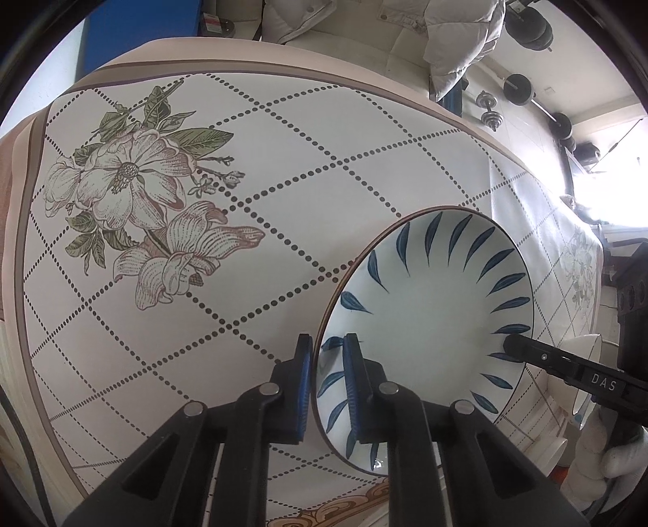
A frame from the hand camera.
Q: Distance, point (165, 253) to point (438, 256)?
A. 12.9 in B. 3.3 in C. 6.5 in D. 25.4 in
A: C
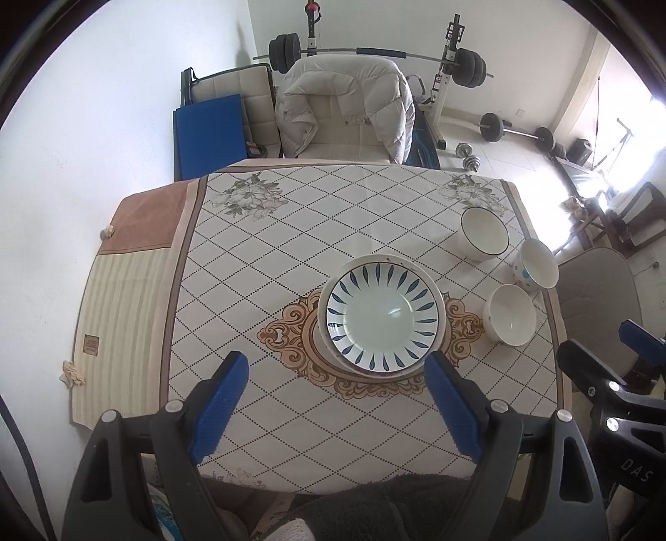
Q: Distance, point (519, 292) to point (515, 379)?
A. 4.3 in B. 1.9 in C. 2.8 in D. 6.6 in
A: D
